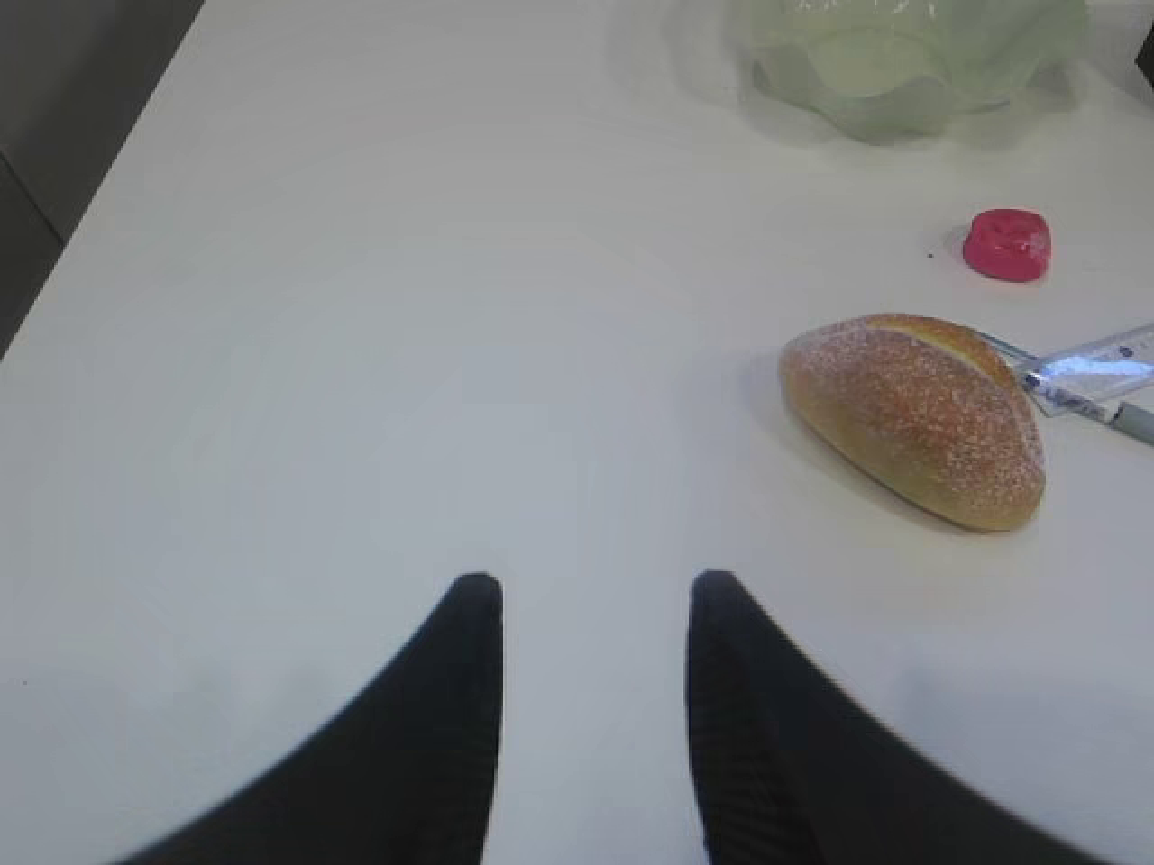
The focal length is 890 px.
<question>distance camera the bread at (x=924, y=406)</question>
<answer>About 342mm.</answer>
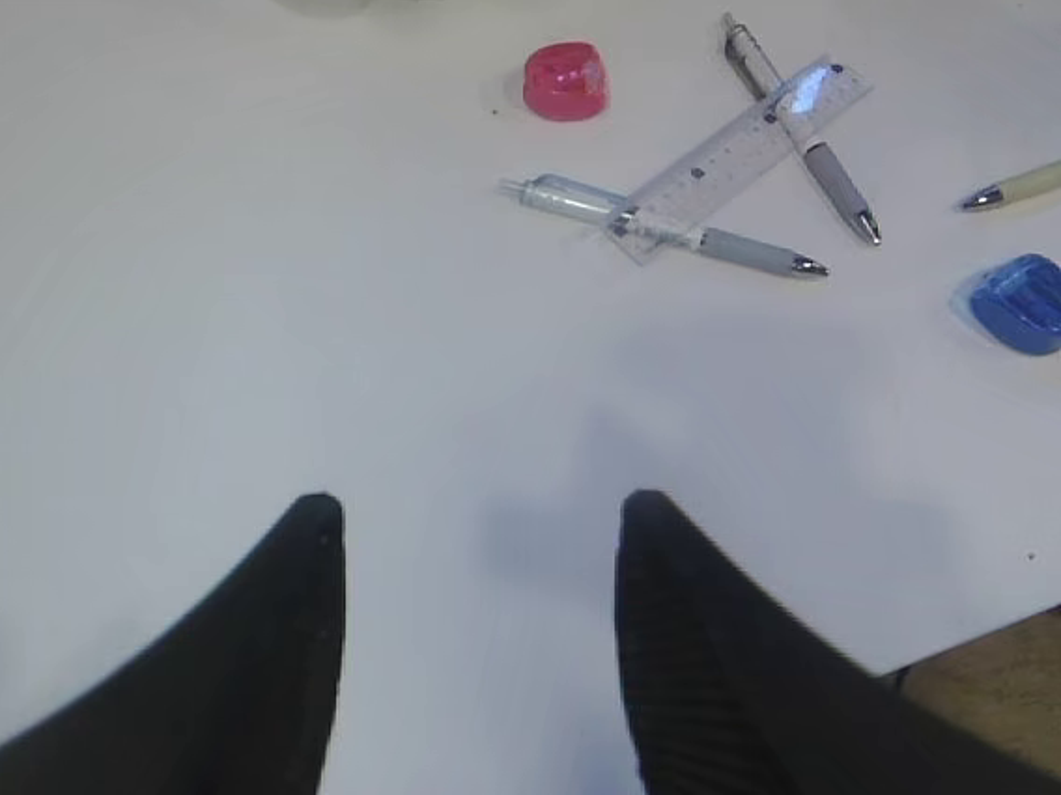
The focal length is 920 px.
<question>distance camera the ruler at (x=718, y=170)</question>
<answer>About 427mm.</answer>
